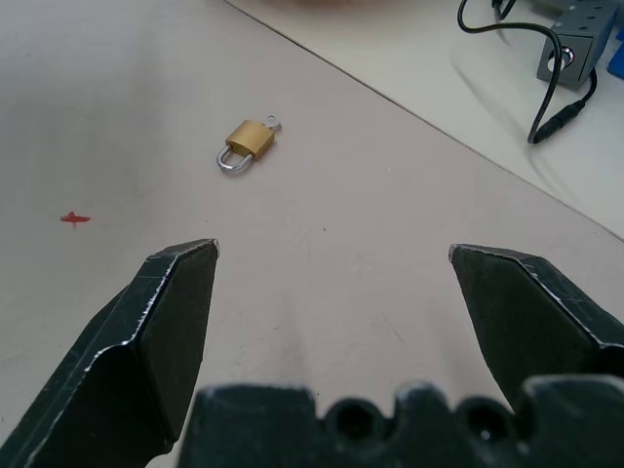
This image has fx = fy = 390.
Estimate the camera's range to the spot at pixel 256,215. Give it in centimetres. Depth: 21.9 centimetres.
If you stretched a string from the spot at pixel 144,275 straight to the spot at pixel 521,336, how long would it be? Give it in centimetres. About 7.1 centimetres.
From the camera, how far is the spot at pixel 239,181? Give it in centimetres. The camera is 23.2 centimetres from the spot at pixel 239,181.
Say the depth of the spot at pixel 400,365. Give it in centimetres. I'd estimate 17.6 centimetres.
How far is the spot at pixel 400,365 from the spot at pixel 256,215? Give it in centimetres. Roughly 10.9 centimetres in a straight line.
